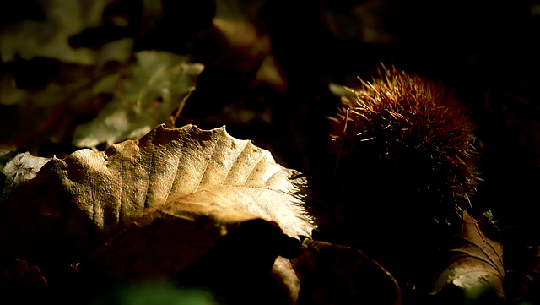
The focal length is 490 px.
closer: the spiny husk near 408,140 or the fallen leaf near 140,98: The spiny husk
the spiny husk near 408,140 measured width: 62 mm
depth of the brown beech leaf near 472,262: 167 mm
